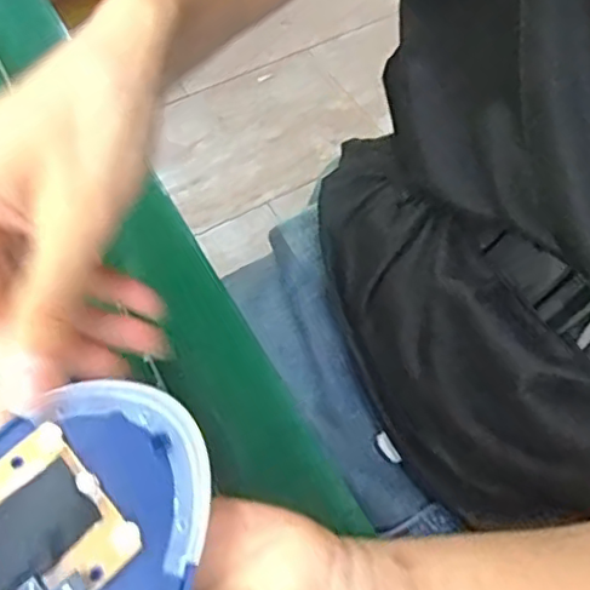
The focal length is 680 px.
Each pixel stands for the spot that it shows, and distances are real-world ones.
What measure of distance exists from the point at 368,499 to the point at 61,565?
226mm

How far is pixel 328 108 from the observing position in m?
1.40

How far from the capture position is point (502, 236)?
1.182 ft

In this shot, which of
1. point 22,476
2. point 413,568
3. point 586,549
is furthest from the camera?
point 586,549

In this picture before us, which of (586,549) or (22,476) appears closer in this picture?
(22,476)

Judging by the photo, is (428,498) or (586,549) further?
(428,498)

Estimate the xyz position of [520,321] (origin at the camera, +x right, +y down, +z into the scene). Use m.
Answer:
(0.101, 0.009, 0.345)

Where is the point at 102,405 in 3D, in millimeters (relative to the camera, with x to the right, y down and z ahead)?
(-61, 34, 217)

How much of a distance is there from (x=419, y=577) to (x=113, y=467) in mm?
98

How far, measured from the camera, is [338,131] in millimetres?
1338

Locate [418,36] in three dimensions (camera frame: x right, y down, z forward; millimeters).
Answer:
(56, -119, 313)

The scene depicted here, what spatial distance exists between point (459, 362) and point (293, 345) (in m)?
0.11

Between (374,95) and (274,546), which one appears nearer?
(274,546)

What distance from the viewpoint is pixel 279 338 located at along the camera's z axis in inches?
17.34

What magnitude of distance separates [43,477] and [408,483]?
0.789 feet

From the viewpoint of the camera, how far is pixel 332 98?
1396 millimetres

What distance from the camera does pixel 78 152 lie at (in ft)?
0.65

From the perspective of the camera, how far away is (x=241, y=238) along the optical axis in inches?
47.48

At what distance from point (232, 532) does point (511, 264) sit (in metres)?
0.20

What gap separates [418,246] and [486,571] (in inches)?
7.27

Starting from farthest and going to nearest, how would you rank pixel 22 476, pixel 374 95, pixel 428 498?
pixel 374 95 → pixel 428 498 → pixel 22 476

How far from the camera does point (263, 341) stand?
44.2 cm

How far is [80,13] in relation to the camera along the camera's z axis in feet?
4.37
